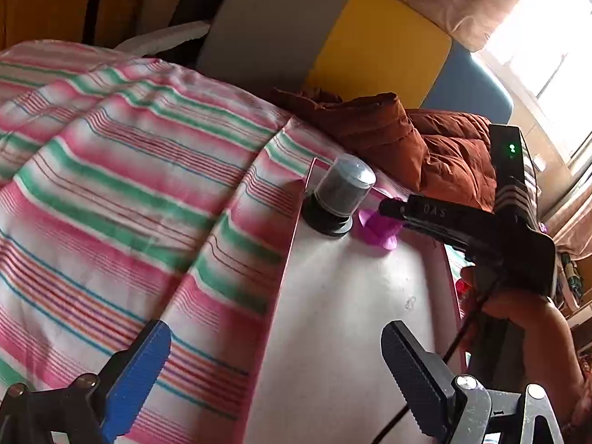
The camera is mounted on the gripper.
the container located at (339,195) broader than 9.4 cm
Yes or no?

No.

